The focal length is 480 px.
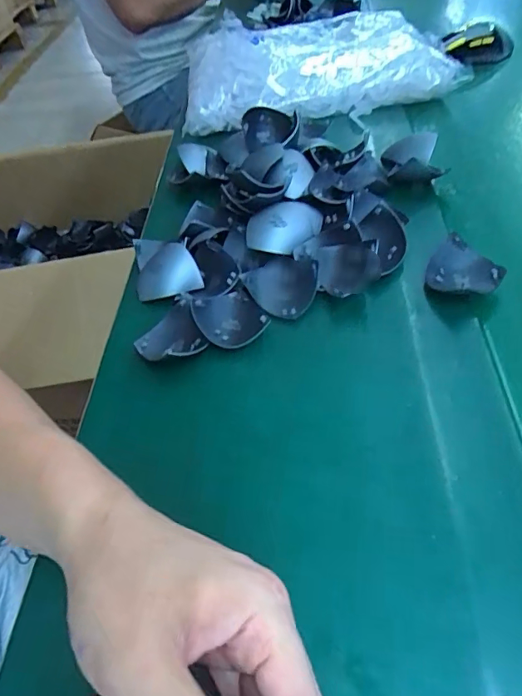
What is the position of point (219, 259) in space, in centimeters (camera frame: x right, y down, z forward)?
(-3.7, -7.9, 42.4)

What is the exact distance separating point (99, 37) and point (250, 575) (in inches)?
51.03

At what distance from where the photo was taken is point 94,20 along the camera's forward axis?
1088mm

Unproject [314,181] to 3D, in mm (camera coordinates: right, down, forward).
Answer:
(54, -167, 474)

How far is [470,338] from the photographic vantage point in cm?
35.8

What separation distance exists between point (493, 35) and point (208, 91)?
415 millimetres

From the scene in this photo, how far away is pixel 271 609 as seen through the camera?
0.19m

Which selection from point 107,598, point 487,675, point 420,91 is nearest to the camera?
point 107,598

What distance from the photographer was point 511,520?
267 mm

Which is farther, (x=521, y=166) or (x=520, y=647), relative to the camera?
(x=521, y=166)

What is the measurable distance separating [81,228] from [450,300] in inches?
34.00

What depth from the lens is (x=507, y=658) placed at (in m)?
0.23

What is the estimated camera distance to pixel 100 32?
1100mm

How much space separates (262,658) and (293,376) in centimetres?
19.8

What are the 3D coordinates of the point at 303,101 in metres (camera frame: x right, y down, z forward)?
(0.053, -0.304, 0.582)

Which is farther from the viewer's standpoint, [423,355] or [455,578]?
[423,355]

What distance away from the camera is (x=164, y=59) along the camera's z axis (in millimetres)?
976

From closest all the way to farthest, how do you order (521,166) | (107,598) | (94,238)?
(107,598) → (521,166) → (94,238)

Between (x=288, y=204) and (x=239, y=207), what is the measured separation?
1.91 inches

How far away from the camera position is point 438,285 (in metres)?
0.38

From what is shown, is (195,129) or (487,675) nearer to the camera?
(487,675)

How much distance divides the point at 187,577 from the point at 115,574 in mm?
28

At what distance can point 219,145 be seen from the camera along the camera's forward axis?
0.56 meters
